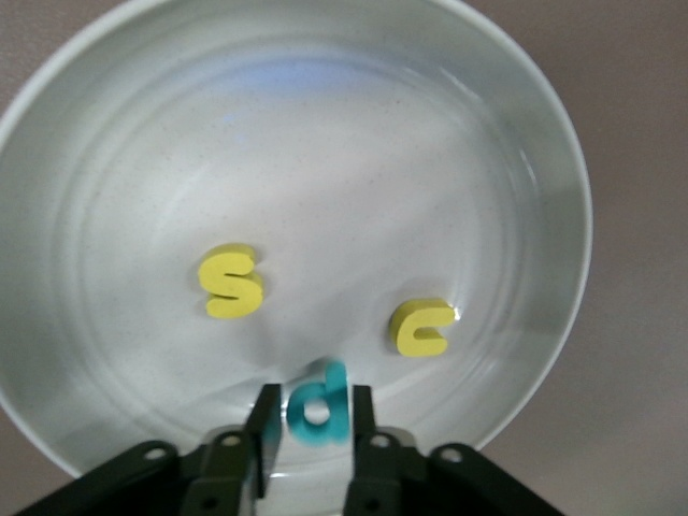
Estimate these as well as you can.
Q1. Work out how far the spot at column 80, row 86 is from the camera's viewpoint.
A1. 10.1cm.

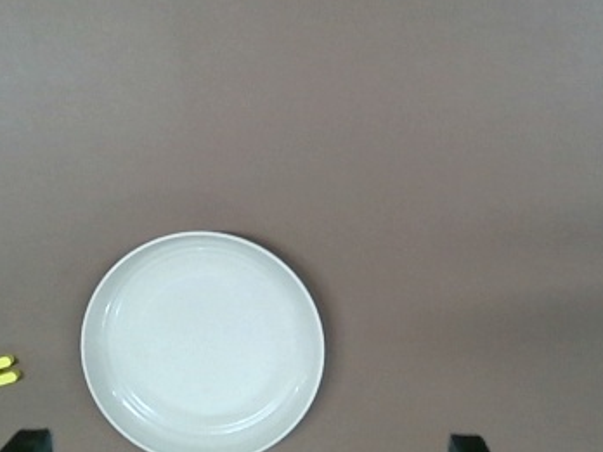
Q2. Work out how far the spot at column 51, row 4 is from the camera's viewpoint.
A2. 52.3cm.

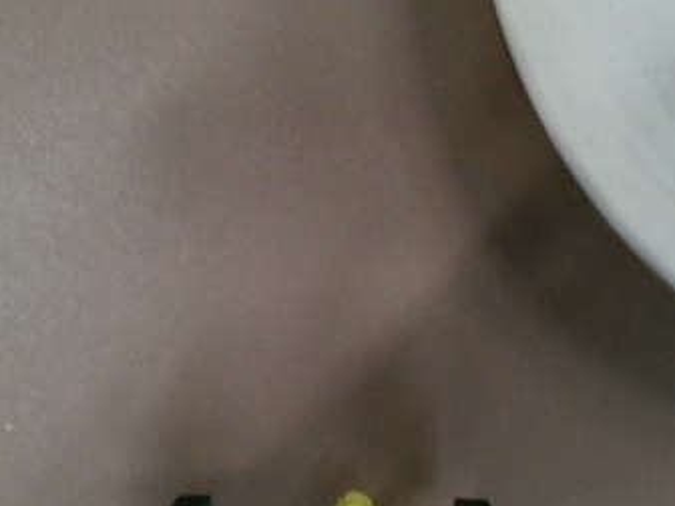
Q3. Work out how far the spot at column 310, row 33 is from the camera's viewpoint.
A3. 15.1cm.

